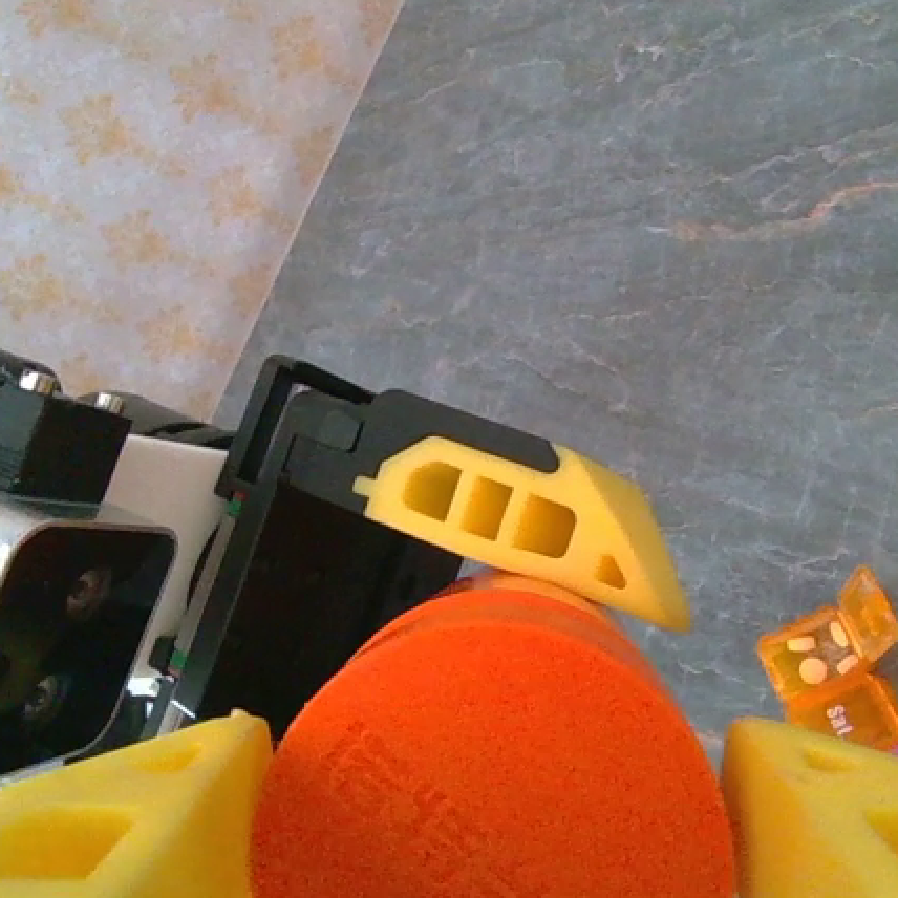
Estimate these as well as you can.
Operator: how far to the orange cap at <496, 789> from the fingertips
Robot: Approximately 1.1 cm.
